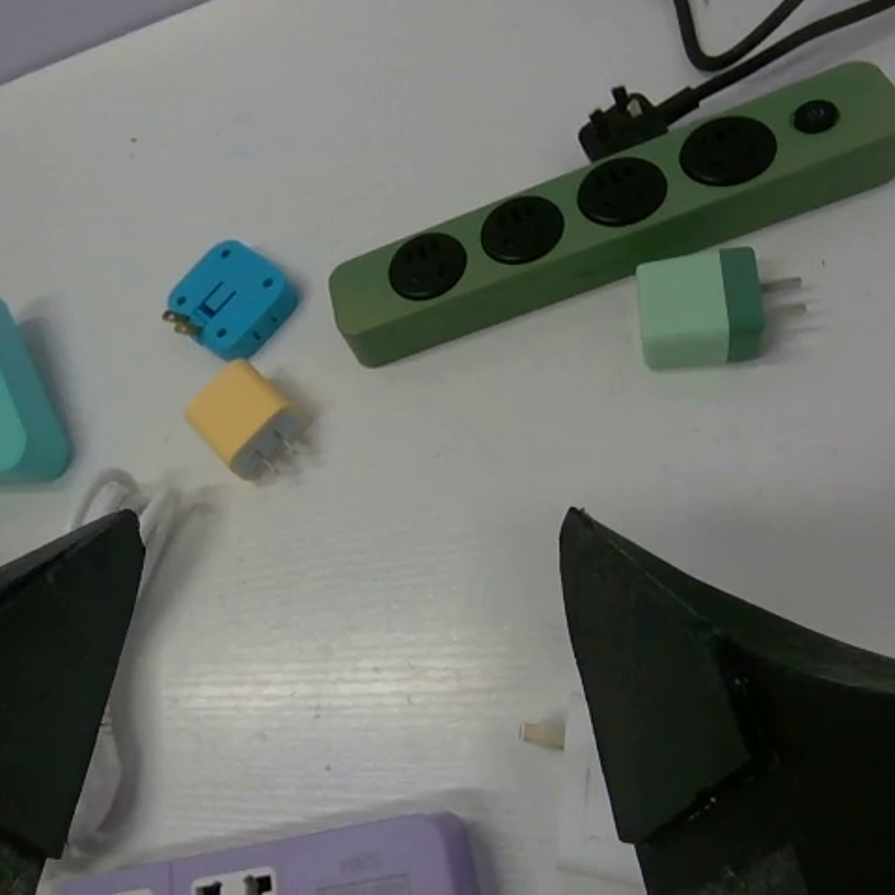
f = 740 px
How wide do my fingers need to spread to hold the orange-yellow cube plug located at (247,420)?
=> It measures about 2.0 in.
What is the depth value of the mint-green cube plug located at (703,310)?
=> Roughly 11.1 in.
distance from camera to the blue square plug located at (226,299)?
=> Roughly 15.4 in from the viewpoint.
